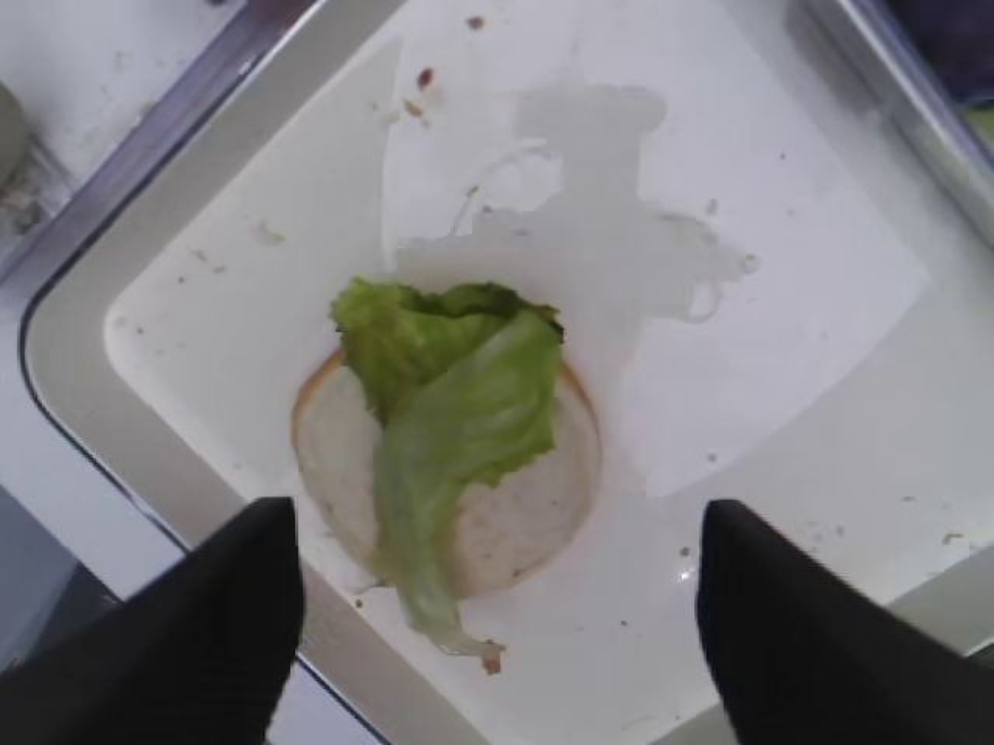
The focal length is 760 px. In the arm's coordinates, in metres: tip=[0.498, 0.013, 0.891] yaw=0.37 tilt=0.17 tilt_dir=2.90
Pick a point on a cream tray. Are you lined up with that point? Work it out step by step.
Cream tray: at (171, 450)
Where the gripper would land: (540, 393)
Offset right in the picture: about -0.123 m
Offset up in the picture: about -0.037 m
Picture right, in the arm's axes = (cos(yaw), sin(yaw)) = (cos(0.37), sin(0.37)) = (0.932, 0.362)
Picture up, in the arm's axes = (-sin(yaw), cos(yaw)) = (-0.362, 0.932)
Move = offset right * picture right + offset up * picture up = -0.123 * (0.932, 0.362) + (-0.037) * (-0.362, 0.932) = (-0.101, -0.079) m
New position = tip + move = (0.498, 0.013) + (-0.101, -0.079) = (0.397, -0.066) m
Distance to move = sqrt((-0.101)^2 + (-0.079)^2) = 0.128 m
Lined up (within 0.02 m)? 0.128 >= 0.02, so no
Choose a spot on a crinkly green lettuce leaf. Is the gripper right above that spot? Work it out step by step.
Crinkly green lettuce leaf: at (457, 413)
Where the gripper would land: (540, 393)
Offset right in the picture: about -0.020 m
Offset up in the picture: about -0.005 m
Picture right, in the arm's axes = (cos(yaw), sin(yaw)) = (cos(0.37), sin(0.37)) = (0.932, 0.362)
Picture up, in the arm's axes = (-sin(yaw), cos(yaw)) = (-0.362, 0.932)
Move = offset right * picture right + offset up * picture up = -0.020 * (0.932, 0.362) + (-0.005) * (-0.362, 0.932) = (-0.017, -0.012) m
New position = tip + move = (0.498, 0.013) + (-0.017, -0.012) = (0.481, 0.001) m
Distance to move = sqrt((-0.017)^2 + (-0.012)^2) = 0.021 m
Lined up (within 0.02 m)? 0.021 >= 0.02, so no
